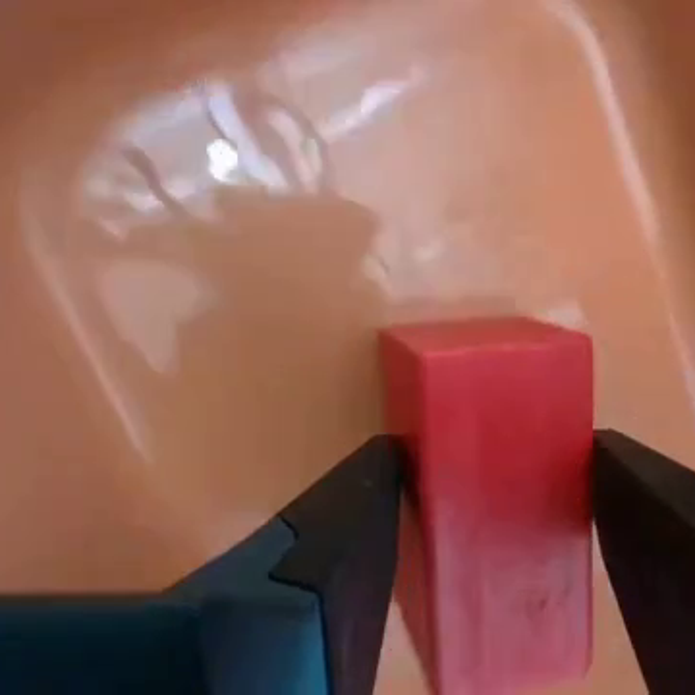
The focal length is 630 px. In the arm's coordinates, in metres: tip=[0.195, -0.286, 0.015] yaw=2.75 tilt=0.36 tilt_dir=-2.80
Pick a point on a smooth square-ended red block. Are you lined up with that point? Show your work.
Smooth square-ended red block: pixel (489, 377)
Going straight down, the gripper lands at: (486, 457)
Error right in the picture ≈ -0.006 m
Error up in the picture ≈ 0.017 m
Picture right, in the arm's axes = (cos(yaw), sin(yaw)) = (cos(2.75), sin(2.75)) = (-0.924, 0.382)
Picture up, in the arm's axes = (-sin(yaw), cos(yaw)) = (-0.382, -0.924)
Move = error right * picture right + error up * picture up = -0.006 * (-0.924, 0.382) + 0.017 * (-0.382, -0.924) = (-0.001, -0.018) m
Goal = tip + move = (0.195, -0.286) + (-0.001, -0.018) = (0.194, -0.304) m
Distance to move = sqrt((-0.001)^2 + (-0.018)^2) = 0.018 m
Lined up (within 0.02 m)? 0.018 < 0.02, so yes
